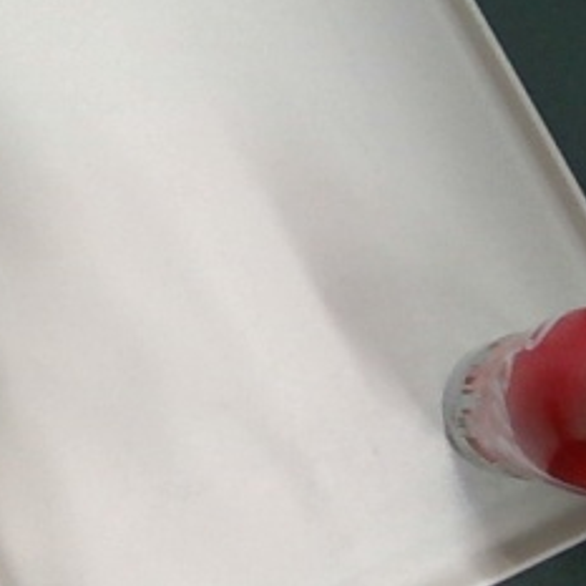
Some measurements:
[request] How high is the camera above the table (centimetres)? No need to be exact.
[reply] 39 cm
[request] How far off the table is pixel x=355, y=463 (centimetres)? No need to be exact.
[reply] 0 cm
